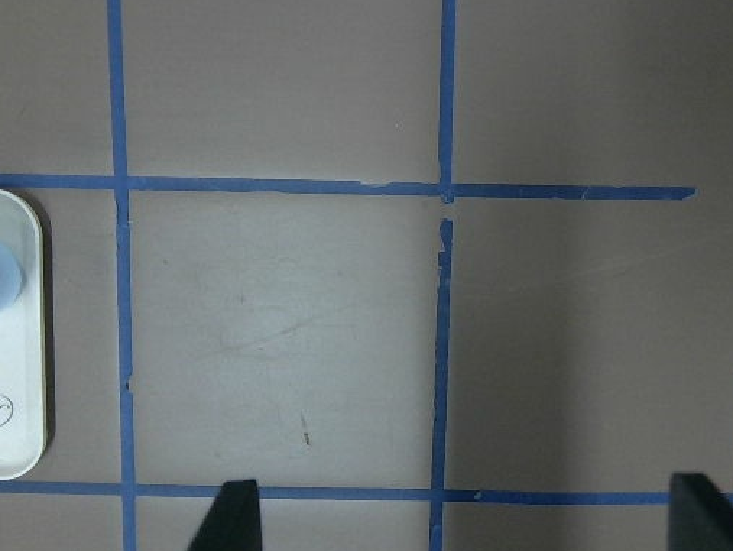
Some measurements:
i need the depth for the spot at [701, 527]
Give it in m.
0.13 m.
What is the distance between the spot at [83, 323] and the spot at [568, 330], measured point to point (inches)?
15 in.
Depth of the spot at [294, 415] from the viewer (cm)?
53 cm.
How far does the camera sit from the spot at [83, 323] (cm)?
52 cm.
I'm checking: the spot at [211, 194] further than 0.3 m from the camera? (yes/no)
Yes.
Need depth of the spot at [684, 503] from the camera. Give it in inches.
5 in.
